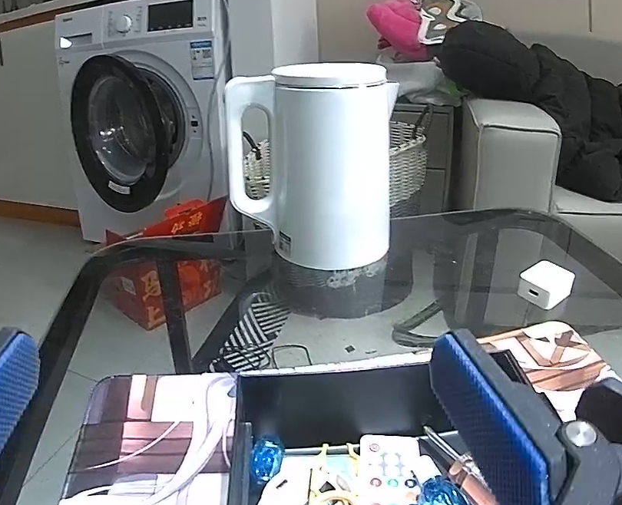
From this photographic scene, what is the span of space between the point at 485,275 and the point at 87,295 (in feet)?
1.482

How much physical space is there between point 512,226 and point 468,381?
0.607m

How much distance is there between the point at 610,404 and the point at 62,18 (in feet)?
5.288

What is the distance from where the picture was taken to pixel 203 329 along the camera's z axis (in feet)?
1.456

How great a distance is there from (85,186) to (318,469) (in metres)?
1.444

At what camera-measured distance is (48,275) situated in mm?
1366

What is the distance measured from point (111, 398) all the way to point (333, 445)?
0.174 meters

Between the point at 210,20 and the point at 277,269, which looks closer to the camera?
the point at 277,269

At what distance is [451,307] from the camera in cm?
46.6

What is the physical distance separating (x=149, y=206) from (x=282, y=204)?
3.075 ft

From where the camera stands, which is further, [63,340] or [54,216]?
[54,216]

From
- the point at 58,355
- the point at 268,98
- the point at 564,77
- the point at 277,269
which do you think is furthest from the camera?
the point at 564,77

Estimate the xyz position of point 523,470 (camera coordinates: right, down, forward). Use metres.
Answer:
(0.040, 0.040, 0.073)

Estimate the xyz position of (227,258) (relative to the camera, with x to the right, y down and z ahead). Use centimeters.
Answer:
(-10.2, 0.8, 57.5)

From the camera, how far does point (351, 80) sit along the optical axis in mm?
462

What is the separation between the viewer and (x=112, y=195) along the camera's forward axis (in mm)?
1340

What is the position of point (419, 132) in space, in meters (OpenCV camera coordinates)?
(0.300, -0.315, 1.225)

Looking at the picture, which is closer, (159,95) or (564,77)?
(564,77)

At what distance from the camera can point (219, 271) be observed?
545mm

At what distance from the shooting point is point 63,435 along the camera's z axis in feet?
0.985

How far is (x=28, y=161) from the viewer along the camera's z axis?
162.0 cm

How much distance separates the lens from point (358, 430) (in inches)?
11.77

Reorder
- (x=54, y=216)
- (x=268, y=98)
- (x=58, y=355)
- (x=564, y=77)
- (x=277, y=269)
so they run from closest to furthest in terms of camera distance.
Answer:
(x=58, y=355) → (x=268, y=98) → (x=277, y=269) → (x=564, y=77) → (x=54, y=216)
